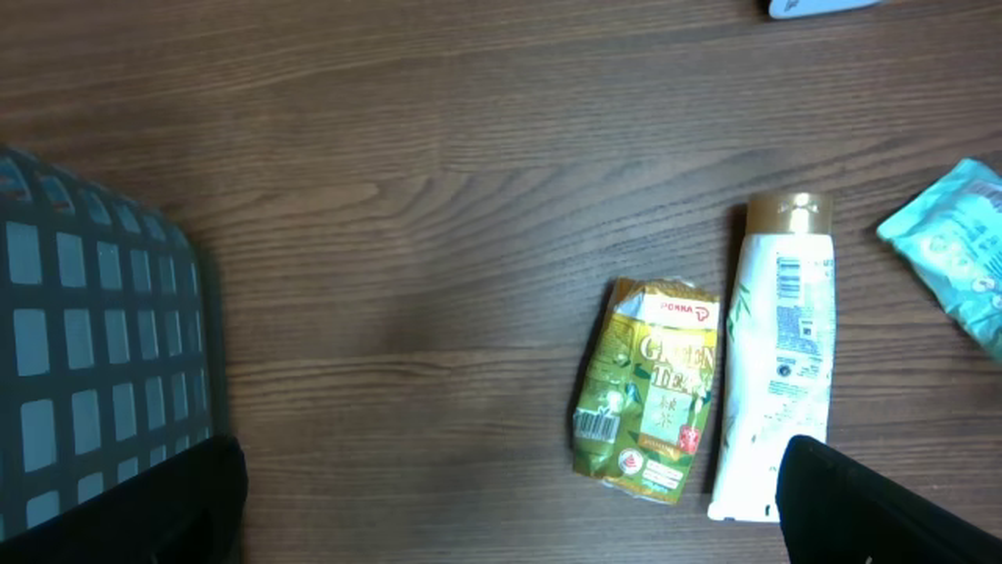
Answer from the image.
(1) If a gradient fades the image to black at its top edge, which of the green packet at (x=642, y=412) or the white tube would be dimmed more?
(A) the green packet (B) the white tube
Solution: B
(2) To crop the green packet at (x=642, y=412) out of the photo while keeping the white tube, which edge should you trim from: bottom or top?
(A) bottom (B) top
Solution: A
(3) Would turning the camera left swing it toward or away from the white tube?
(A) away from (B) toward
Solution: A
